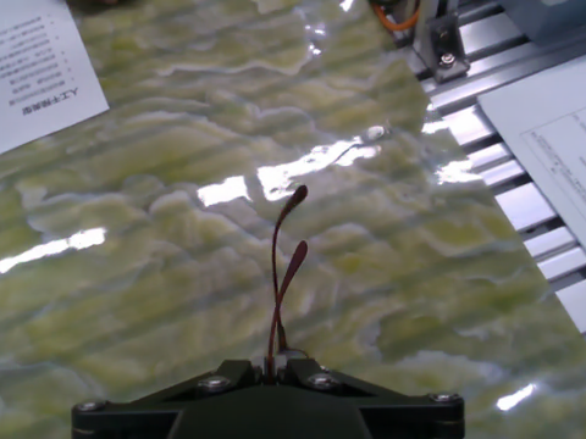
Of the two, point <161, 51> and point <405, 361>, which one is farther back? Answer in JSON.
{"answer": "point <161, 51>"}
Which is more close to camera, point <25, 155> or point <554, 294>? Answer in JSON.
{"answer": "point <554, 294>"}
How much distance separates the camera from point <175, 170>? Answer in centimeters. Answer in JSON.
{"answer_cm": 43.7}
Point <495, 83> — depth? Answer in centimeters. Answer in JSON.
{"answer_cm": 45.8}
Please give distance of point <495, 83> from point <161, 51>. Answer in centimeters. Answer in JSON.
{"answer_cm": 28.9}
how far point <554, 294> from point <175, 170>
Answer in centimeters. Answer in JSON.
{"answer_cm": 29.0}
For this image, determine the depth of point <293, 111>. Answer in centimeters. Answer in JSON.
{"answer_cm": 45.6}
